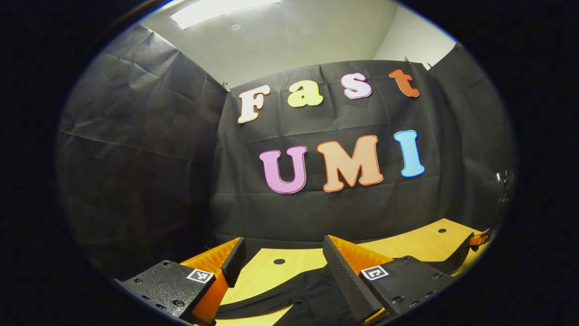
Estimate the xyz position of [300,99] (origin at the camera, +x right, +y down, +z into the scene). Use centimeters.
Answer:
(7.7, -47.3, 92.2)

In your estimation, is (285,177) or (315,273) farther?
(285,177)

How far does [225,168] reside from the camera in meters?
1.02

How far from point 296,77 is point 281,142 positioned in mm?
582

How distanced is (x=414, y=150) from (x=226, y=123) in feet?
4.25

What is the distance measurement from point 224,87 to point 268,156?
0.83 m

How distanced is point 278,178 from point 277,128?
35.1 centimetres

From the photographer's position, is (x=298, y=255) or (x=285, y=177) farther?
(x=285, y=177)

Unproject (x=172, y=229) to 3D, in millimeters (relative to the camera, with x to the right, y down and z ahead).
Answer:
(-541, 353, 490)

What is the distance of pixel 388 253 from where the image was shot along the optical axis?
0.44m

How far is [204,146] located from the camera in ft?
2.88

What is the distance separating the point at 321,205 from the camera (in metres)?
0.79

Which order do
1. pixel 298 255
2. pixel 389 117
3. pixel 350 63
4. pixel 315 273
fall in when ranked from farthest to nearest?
pixel 350 63 > pixel 389 117 > pixel 298 255 > pixel 315 273

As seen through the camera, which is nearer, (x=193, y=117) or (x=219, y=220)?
(x=193, y=117)

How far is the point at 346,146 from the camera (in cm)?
77.5

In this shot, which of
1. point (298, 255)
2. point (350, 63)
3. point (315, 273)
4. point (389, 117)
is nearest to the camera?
point (315, 273)

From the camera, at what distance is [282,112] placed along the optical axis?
0.95 metres

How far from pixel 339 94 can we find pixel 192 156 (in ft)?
3.18

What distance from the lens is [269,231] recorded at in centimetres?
84.7

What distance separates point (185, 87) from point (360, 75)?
108.8 centimetres

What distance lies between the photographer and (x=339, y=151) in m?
0.77

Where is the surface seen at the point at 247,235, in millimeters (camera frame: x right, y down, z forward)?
(-274, 541, 876)

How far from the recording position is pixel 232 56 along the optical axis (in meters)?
1.68
